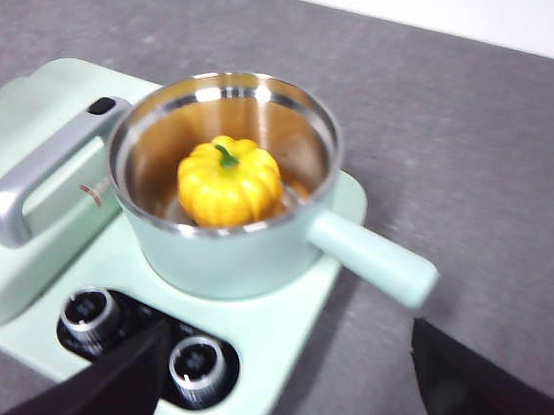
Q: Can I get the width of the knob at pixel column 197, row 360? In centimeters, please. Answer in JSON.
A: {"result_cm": 3.1}
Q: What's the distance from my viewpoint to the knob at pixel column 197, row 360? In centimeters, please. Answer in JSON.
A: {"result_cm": 27.5}
